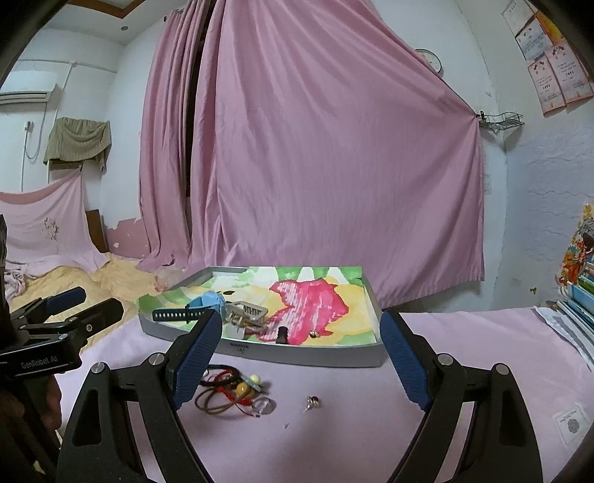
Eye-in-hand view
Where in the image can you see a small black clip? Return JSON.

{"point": [283, 334]}

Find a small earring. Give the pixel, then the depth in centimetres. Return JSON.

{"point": [312, 403], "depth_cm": 18}

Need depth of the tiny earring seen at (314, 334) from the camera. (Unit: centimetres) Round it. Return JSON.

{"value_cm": 29}

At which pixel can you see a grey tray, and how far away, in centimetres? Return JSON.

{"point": [304, 353], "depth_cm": 23}

